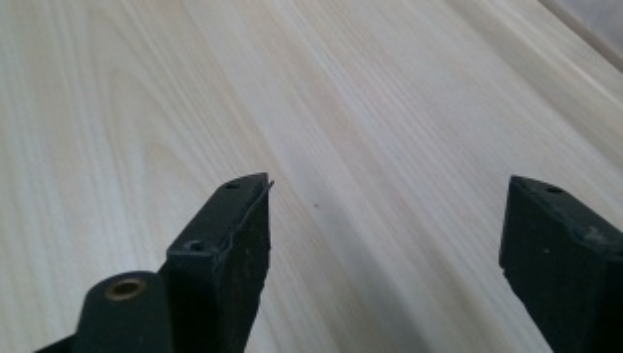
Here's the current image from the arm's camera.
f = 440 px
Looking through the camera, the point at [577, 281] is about 2.8 inches away.
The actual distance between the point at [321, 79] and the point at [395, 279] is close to 3.2 inches.
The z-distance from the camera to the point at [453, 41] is 6.5 inches.
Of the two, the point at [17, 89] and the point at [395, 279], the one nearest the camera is the point at [395, 279].
